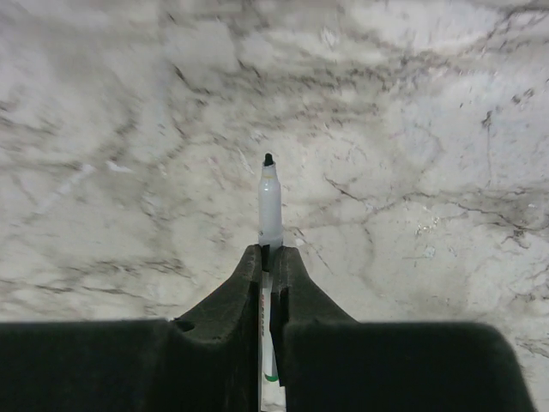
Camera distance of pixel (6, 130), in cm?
Pixel (6, 130) appears at a camera distance of 26 centimetres.
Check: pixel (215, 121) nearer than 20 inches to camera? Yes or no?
Yes.
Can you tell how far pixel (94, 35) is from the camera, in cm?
Pixel (94, 35) is at a depth of 23 centimetres.
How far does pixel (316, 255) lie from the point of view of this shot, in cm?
Pixel (316, 255) has a depth from the camera of 25 centimetres.
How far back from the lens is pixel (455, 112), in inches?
In this image, the depth of pixel (455, 112) is roughly 8 inches.
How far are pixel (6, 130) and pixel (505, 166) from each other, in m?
Going straight from pixel (6, 130) to pixel (505, 166) covers 0.32 metres.
